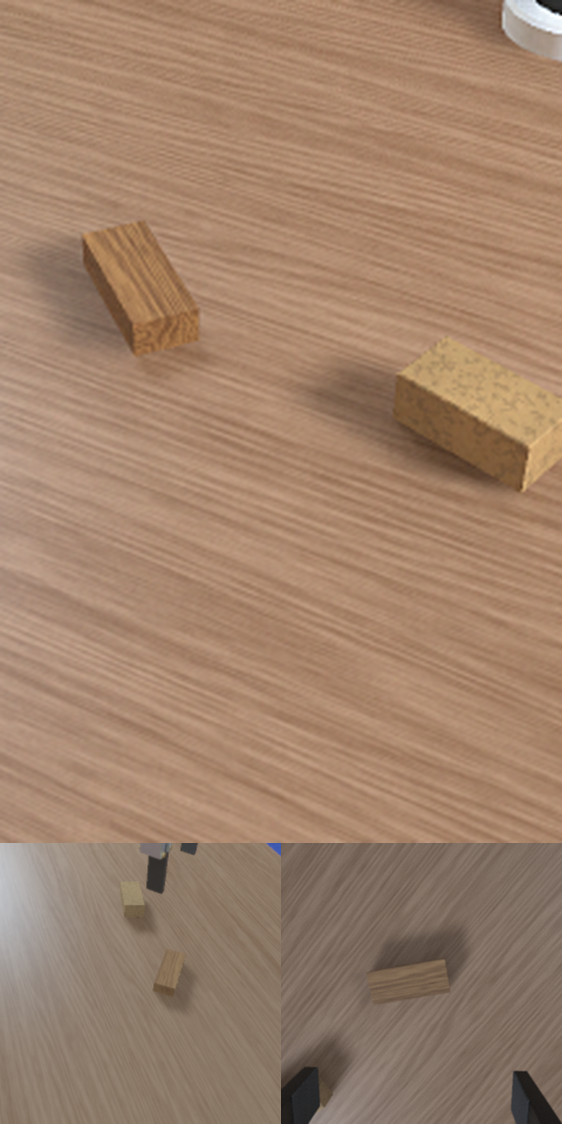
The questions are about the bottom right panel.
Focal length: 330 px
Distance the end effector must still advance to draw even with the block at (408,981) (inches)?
6.9 in
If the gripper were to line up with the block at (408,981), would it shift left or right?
left
